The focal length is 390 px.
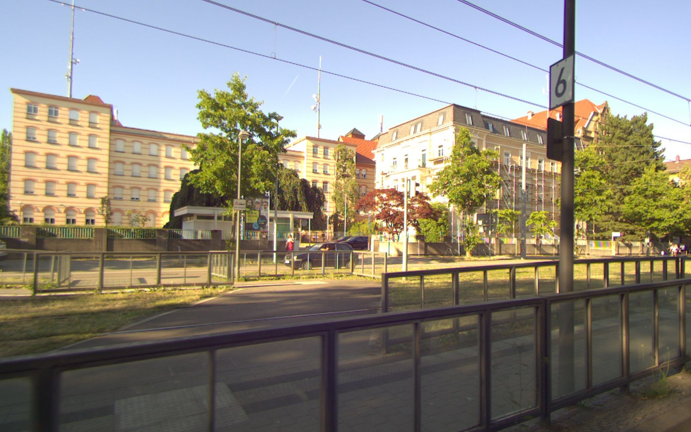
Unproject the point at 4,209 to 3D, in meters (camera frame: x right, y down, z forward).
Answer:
(-25.89, -0.47, 29.99)

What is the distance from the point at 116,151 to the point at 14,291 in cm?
6800

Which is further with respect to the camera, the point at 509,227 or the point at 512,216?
the point at 509,227

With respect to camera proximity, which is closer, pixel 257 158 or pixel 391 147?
pixel 257 158

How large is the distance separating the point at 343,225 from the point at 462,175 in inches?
1476

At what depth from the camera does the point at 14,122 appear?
59943mm

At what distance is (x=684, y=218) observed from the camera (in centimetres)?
5694

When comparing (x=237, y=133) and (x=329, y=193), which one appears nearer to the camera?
(x=237, y=133)

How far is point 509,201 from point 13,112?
74.8 m

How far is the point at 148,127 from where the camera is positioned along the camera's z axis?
70127mm

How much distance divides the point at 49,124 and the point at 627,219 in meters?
89.8

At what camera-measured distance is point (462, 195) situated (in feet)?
104

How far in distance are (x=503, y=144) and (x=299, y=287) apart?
171ft

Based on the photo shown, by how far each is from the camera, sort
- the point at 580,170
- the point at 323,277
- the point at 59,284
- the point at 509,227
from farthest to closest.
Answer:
1. the point at 509,227
2. the point at 580,170
3. the point at 323,277
4. the point at 59,284

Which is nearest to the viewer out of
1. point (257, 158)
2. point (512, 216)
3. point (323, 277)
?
point (323, 277)

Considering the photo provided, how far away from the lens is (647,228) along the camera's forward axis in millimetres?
56166

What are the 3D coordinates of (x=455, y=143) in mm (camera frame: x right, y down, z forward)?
(9187, -5814, 32715)

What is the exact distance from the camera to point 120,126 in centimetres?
6796

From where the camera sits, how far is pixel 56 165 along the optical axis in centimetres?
6239

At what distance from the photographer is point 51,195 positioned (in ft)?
203

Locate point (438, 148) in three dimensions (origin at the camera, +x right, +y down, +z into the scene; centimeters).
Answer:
(1208, -840, 5109)

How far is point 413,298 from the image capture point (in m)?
8.62

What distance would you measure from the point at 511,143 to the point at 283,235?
39186mm
